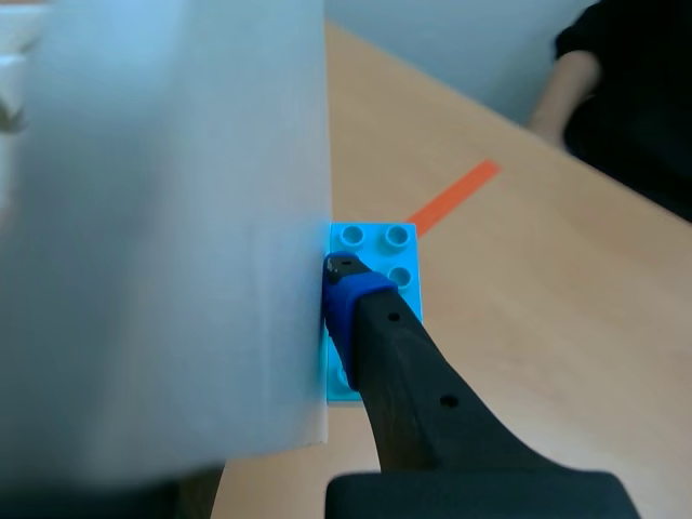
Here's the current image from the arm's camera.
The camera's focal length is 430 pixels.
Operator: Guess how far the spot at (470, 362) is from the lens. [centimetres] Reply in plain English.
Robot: From the lens, the spot at (470, 362) is about 29.1cm away.
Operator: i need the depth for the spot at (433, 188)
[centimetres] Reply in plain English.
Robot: The spot at (433, 188) has a depth from the camera of 40.4cm.
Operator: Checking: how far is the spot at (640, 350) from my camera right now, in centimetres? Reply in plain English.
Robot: The distance between the lens and the spot at (640, 350) is 32.4cm.
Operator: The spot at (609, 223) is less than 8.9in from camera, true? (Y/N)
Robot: N
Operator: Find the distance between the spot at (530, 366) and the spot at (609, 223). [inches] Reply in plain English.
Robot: The spot at (530, 366) and the spot at (609, 223) are 8.3in apart.
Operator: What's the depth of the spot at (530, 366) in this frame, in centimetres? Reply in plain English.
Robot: The spot at (530, 366) appears at a camera distance of 29.8cm.
